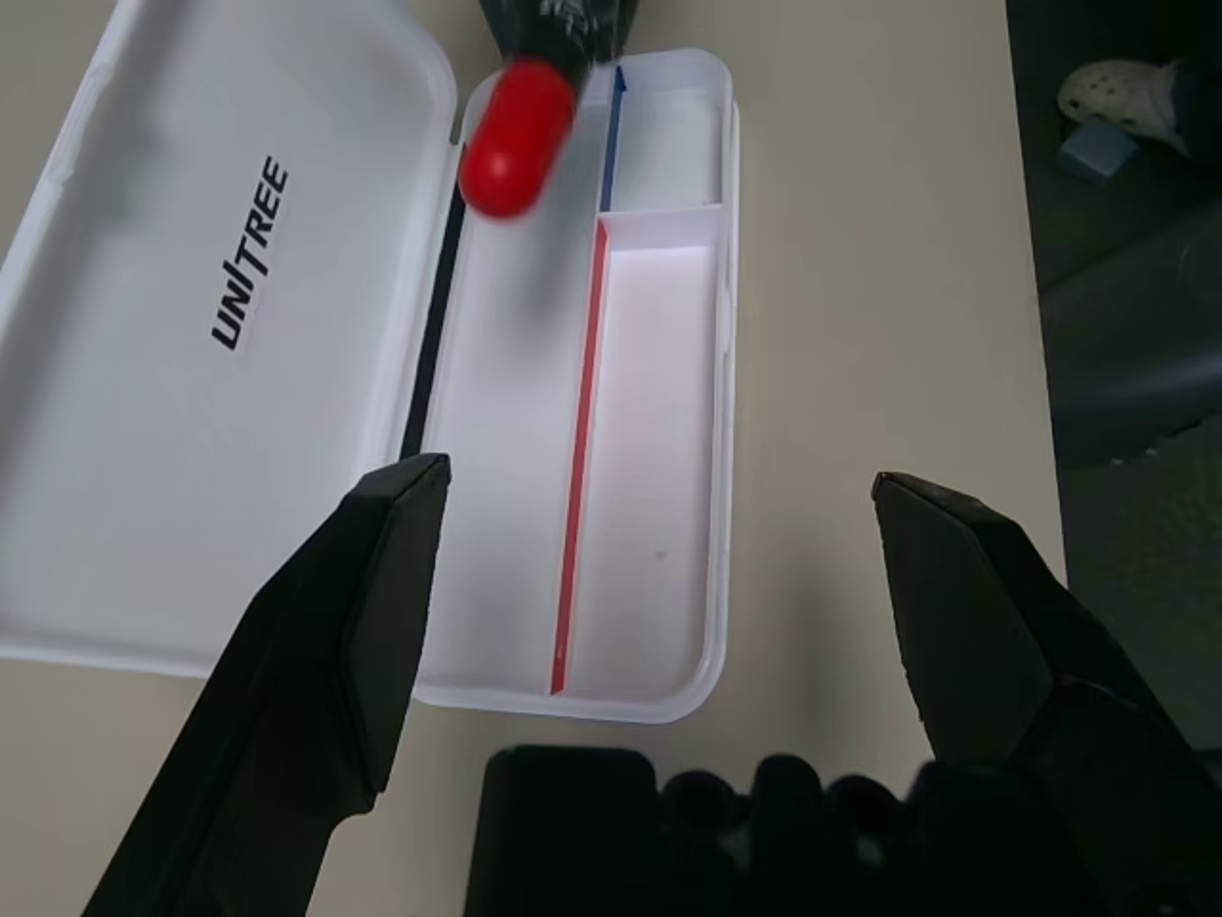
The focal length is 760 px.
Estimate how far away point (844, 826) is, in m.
0.062
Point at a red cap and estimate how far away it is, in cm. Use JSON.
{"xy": [527, 119], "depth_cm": 14.4}
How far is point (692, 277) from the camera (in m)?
0.214
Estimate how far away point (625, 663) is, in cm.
17.9
